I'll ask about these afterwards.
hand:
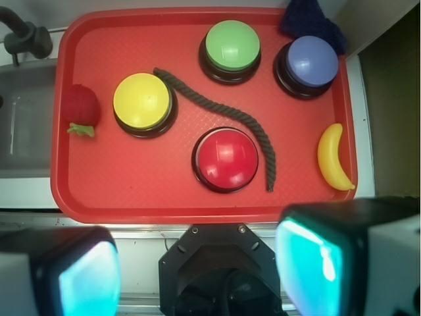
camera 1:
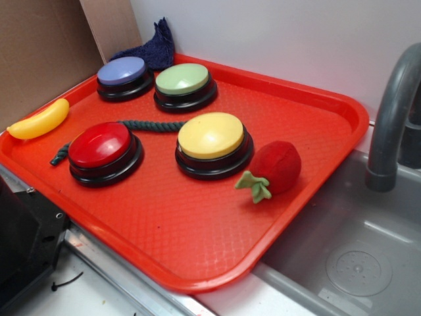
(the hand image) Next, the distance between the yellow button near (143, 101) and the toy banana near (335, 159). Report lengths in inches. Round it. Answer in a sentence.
The actual distance between the yellow button near (143, 101) and the toy banana near (335, 159) is close to 10 inches.
